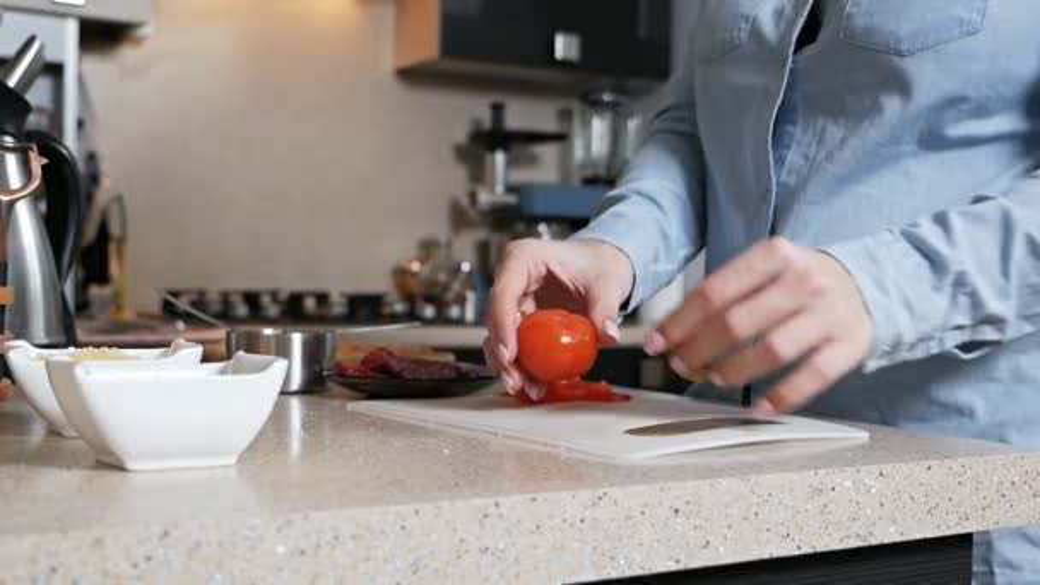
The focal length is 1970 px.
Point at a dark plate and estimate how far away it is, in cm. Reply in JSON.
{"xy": [411, 387], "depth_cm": 156.1}
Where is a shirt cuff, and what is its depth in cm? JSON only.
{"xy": [885, 289], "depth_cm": 124.4}
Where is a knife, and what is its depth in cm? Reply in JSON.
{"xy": [697, 426], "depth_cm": 133.2}
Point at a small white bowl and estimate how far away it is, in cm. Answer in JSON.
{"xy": [168, 407], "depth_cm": 111.5}
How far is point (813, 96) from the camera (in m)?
1.53
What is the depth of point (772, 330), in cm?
121.1
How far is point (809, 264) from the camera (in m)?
1.21
